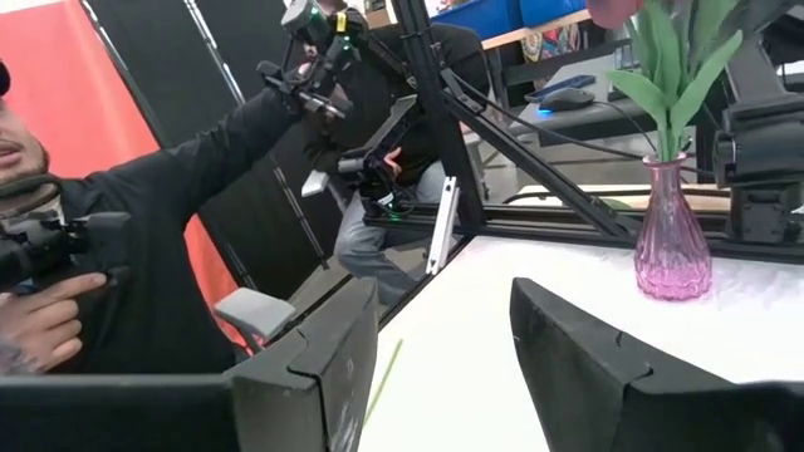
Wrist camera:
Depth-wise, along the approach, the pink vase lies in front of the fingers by 26.3 centimeters.
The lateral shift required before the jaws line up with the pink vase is 24.7 centimeters right.
